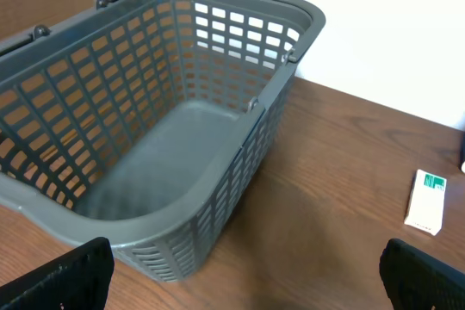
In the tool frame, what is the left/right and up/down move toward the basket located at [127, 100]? 0.203 m to the left and 0.053 m down
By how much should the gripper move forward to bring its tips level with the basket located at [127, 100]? 0.398 m
